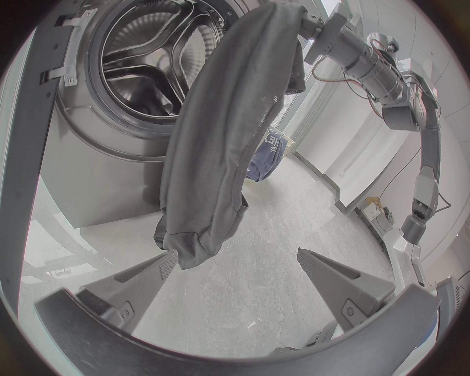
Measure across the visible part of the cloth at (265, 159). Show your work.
Physical size ≈ 27.1 cm
Opposite edges: (254, 180), (280, 134)
Apparent size = √((280 − 254)² + (180 − 134)²) = 53 px
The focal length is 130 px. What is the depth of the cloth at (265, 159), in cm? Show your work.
Distance from the camera = focal length × physical size / apparent size = 130 × 27.1 / 53 = 66.5 cm
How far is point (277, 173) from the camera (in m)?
1.257
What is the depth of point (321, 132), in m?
1.596
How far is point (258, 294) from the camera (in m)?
0.362
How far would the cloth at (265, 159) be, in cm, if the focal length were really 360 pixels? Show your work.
Distance from the camera = focal length × physical size / apparent size = 360 × 27.1 / 53 = 184.1 cm
